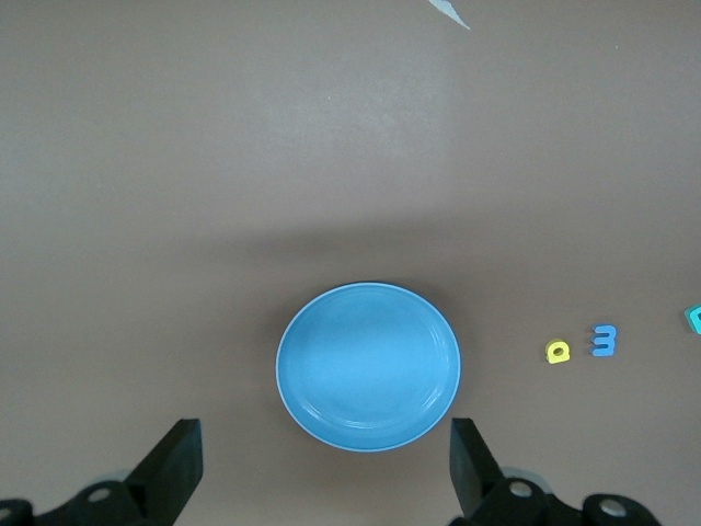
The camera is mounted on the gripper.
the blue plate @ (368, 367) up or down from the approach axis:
Down.
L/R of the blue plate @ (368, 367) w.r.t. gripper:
Right.
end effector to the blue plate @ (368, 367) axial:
30 cm.
